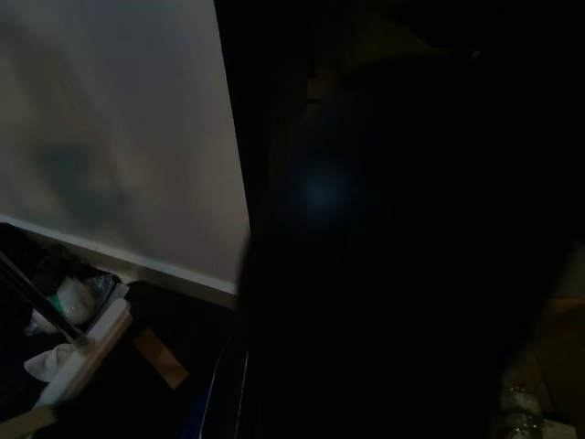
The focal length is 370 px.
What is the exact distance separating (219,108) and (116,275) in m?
0.562

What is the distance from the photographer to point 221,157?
431 mm

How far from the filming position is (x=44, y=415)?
62.8 cm

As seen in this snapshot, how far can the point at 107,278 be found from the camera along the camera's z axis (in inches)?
30.40

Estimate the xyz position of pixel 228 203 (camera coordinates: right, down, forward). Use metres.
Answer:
(-0.086, -0.014, 0.493)

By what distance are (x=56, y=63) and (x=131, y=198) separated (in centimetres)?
21.6

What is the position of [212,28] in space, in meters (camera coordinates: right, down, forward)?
(-0.068, -0.157, 0.313)

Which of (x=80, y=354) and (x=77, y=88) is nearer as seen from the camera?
(x=77, y=88)

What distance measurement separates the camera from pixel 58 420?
0.626 meters

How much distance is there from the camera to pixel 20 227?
2.538 ft

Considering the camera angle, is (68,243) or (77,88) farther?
(68,243)

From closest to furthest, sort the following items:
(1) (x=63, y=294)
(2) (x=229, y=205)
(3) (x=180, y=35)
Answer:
1. (3) (x=180, y=35)
2. (2) (x=229, y=205)
3. (1) (x=63, y=294)

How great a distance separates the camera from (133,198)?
56.2cm

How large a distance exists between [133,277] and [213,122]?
521 millimetres

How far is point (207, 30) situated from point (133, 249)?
1.704 feet

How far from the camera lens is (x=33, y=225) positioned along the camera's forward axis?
78.2 cm

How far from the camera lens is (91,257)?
2.539ft

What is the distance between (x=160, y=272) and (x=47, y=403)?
284mm

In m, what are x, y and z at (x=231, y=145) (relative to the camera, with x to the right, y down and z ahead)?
(-0.067, -0.076, 0.409)

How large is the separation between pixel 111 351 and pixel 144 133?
1.476 ft

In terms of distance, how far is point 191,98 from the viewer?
0.378 m

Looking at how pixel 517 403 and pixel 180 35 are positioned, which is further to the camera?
pixel 517 403

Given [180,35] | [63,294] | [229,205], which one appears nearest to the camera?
[180,35]
